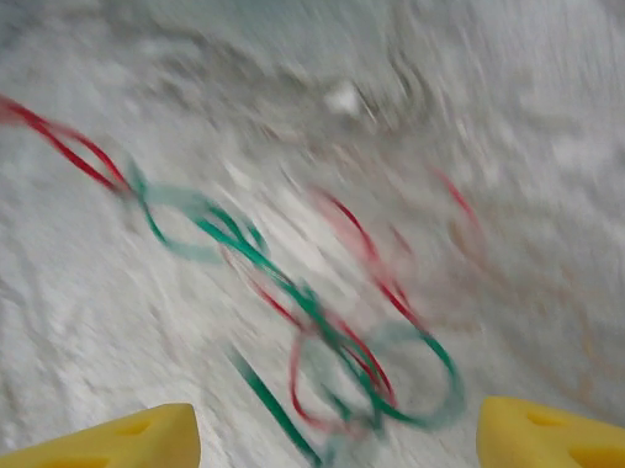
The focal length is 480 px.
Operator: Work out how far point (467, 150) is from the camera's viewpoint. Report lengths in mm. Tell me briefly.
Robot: Looks like 225 millimetres.
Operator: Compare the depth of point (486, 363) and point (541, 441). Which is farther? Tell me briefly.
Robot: I think point (486, 363).
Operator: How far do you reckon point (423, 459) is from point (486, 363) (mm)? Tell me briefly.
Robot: ~44 millimetres
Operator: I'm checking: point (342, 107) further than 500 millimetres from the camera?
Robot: no
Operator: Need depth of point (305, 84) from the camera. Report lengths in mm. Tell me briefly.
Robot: Looks like 301 millimetres.
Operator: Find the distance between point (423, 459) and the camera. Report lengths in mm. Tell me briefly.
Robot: Close to 180 millimetres.
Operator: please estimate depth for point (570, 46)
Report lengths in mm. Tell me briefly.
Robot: Point (570, 46) sits about 220 millimetres away.
